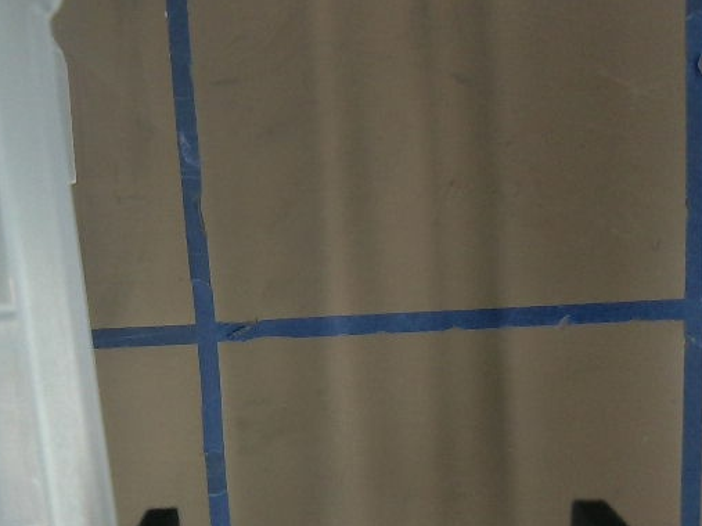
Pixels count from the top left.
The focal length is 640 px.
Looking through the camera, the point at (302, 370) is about 32 centimetres away.
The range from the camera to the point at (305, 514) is 33 centimetres.
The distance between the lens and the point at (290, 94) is 31 centimetres.
